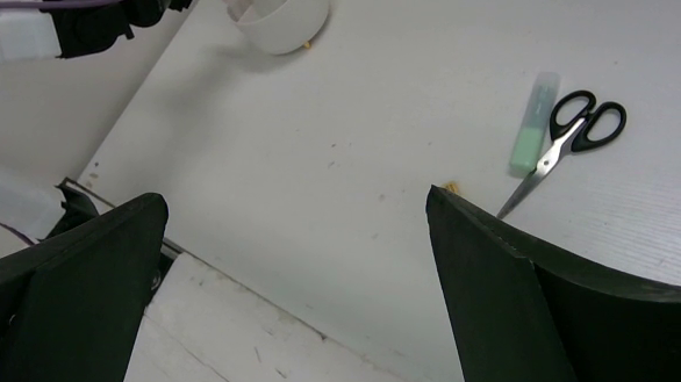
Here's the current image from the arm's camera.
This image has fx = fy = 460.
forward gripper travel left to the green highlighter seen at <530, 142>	20.8 cm
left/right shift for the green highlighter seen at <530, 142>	right by 22.4 cm
